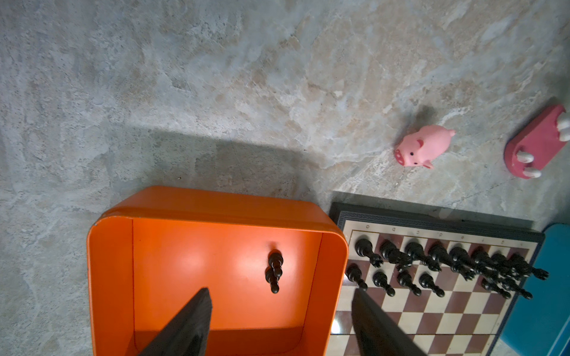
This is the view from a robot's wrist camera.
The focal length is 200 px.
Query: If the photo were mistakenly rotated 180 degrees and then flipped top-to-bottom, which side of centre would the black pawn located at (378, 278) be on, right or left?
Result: left
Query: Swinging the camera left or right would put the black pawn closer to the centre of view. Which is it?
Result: right
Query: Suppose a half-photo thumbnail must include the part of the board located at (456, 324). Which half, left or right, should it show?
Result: right
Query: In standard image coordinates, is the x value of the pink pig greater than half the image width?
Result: yes
